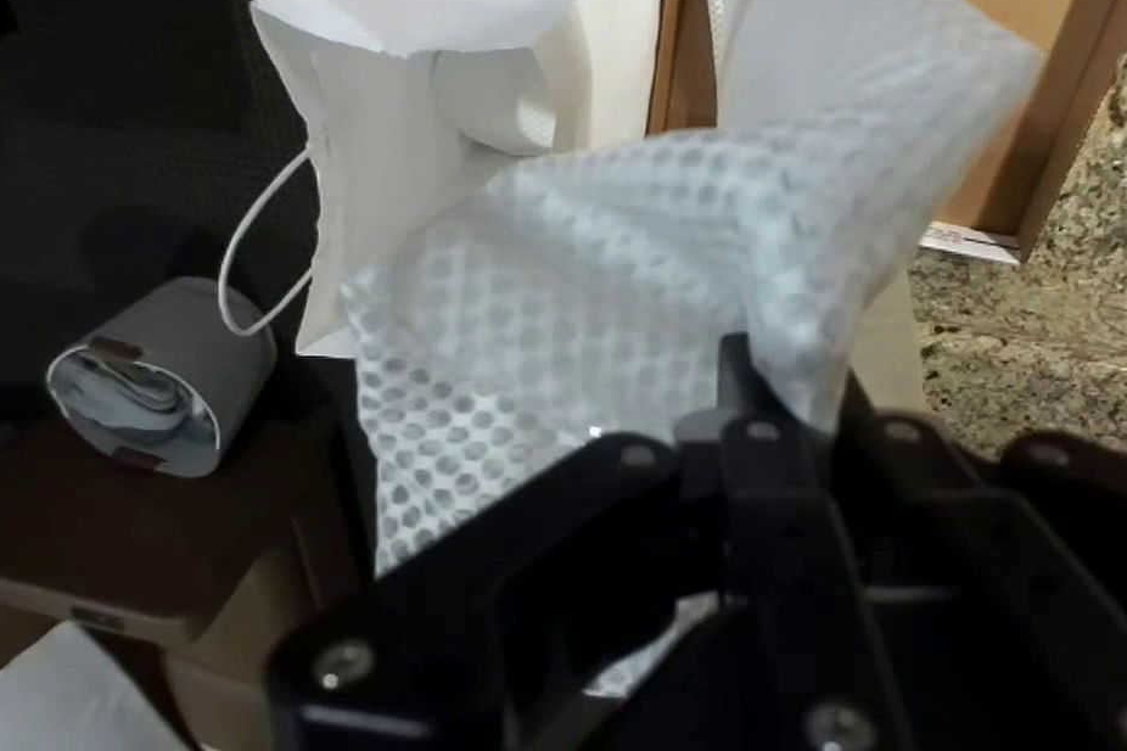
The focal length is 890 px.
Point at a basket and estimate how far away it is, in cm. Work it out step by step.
Position in the image: (172, 360)
Endpoints: (89, 444), (267, 325)
Apparent size = √((267 − 89)² + (444 − 325)²) = 214 px
True size ≈ 48.9 cm
Distance = focal length × true size / apparent size = 890 × 48.9 / 214 = 203.4 cm
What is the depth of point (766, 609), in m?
0.086
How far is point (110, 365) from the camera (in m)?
1.947
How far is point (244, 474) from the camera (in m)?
2.103
